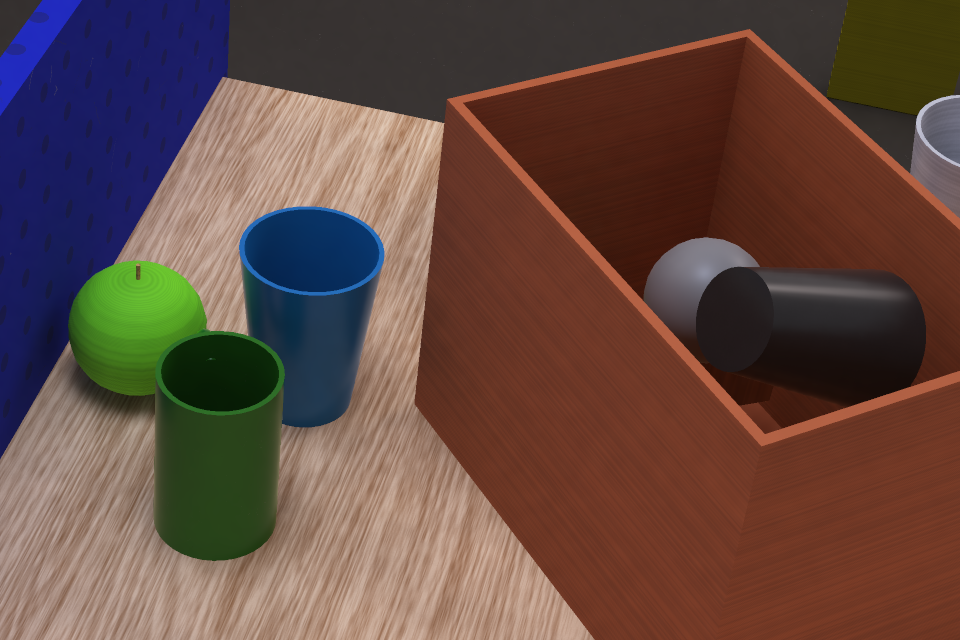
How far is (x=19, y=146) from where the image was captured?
122.4 cm

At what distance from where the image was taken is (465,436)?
4.358 ft

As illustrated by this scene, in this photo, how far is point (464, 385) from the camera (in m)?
1.312

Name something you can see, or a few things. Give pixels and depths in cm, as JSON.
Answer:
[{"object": "cup", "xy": [814, 330], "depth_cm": 114.2}]

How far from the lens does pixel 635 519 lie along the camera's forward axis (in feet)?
3.846

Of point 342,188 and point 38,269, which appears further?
point 342,188

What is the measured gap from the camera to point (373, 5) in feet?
10.920

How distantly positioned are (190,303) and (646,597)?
1.092ft

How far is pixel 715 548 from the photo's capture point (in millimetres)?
1108

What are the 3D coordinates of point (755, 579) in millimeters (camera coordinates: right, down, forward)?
(133, 126, 1115)

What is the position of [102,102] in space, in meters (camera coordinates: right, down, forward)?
(-0.222, -0.128, 1.356)

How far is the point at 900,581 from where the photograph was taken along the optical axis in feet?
3.892

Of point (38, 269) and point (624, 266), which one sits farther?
point (624, 266)

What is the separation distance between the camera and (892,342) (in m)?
1.172

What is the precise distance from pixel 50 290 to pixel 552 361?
1.035 ft

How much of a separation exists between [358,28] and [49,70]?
6.728 ft

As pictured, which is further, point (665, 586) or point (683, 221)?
point (683, 221)

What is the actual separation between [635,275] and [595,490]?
233 millimetres
